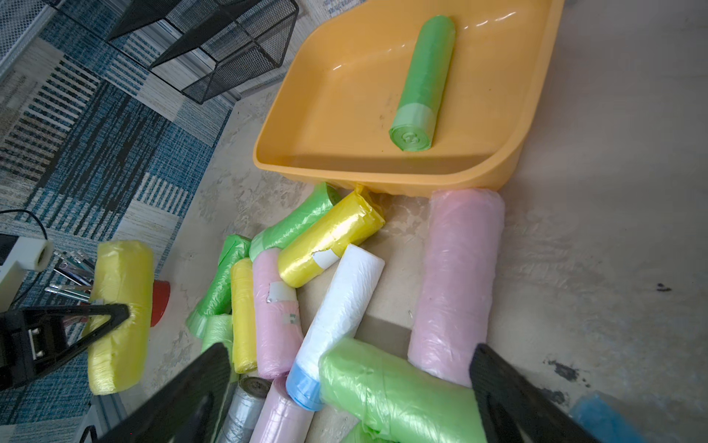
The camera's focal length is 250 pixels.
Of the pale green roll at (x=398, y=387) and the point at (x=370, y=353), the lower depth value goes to the pale green roll at (x=398, y=387).
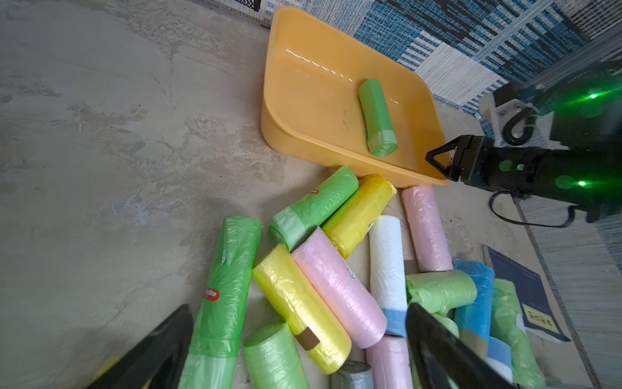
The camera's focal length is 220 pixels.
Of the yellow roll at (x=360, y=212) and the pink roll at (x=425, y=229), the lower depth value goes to the yellow roll.
